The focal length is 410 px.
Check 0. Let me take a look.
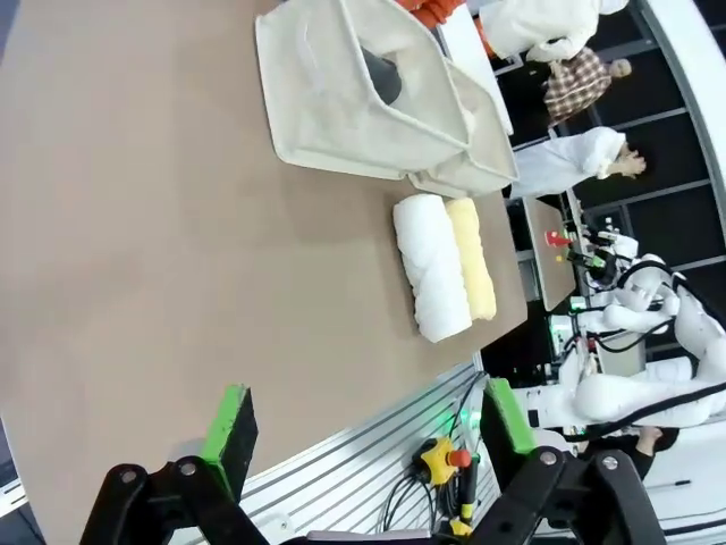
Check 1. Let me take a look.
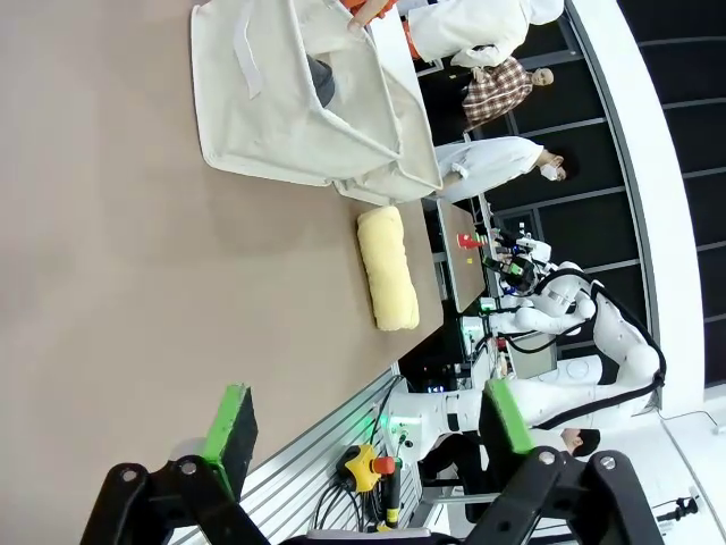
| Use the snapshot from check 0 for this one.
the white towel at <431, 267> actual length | 20.4 cm. |
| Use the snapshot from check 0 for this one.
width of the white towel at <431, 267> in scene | 8.1 cm. |
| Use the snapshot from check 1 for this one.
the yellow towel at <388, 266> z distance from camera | 68.9 cm. |
